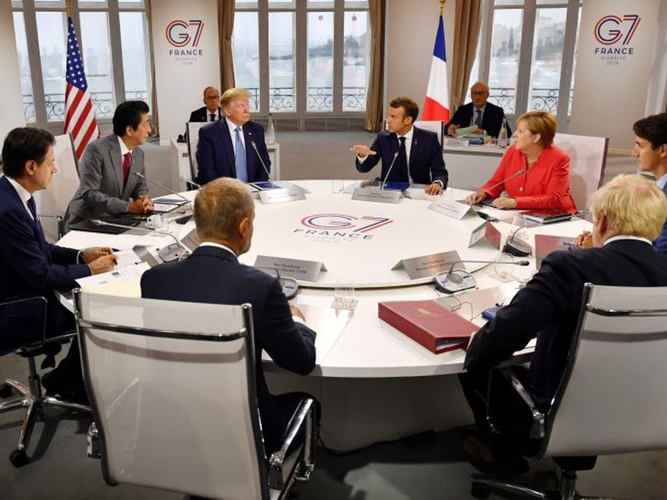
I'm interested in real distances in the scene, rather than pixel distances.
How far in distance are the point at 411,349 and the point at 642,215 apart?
31.4 inches

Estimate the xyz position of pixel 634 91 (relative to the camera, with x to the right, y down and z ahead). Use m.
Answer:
(4.21, -2.22, 9.07)

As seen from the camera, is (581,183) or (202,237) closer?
(202,237)

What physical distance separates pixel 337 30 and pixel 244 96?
26.2ft

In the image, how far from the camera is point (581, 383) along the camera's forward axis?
182cm

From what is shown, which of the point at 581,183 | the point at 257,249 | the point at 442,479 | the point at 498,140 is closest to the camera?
the point at 442,479

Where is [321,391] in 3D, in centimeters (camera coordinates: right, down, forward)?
(-5, 56, 258)

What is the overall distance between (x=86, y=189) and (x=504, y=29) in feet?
30.4

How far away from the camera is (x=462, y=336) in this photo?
207cm

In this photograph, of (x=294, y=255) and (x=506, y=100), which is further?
(x=506, y=100)

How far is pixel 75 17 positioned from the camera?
1141 cm

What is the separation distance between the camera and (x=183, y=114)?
992 centimetres

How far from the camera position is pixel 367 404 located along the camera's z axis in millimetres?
2597

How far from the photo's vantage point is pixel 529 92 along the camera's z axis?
11274 millimetres

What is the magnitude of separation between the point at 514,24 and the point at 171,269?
1070 centimetres

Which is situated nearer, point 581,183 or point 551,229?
point 551,229

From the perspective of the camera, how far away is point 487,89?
23.0 feet

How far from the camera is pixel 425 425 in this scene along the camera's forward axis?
2.75 m

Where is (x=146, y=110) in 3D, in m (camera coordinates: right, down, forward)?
(-1.12, -0.84, 3.90)

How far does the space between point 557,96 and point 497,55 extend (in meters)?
1.25

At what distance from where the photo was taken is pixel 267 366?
199 centimetres

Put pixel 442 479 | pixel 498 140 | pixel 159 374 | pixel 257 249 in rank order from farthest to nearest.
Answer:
pixel 498 140 → pixel 257 249 → pixel 442 479 → pixel 159 374

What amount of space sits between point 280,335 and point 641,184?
116 centimetres
